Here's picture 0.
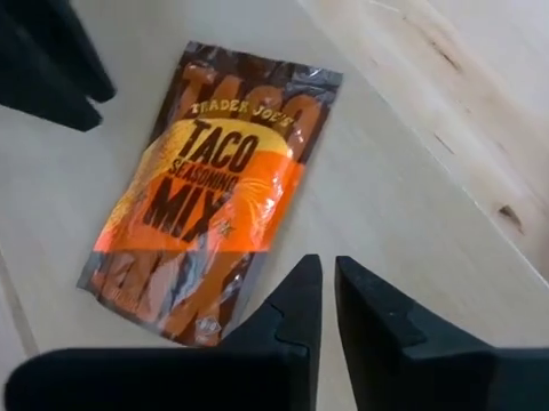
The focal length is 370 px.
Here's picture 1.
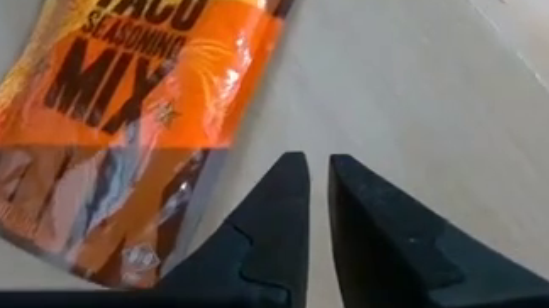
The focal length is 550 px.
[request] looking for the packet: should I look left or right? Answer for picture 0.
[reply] Left.
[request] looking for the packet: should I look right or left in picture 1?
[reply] Left.
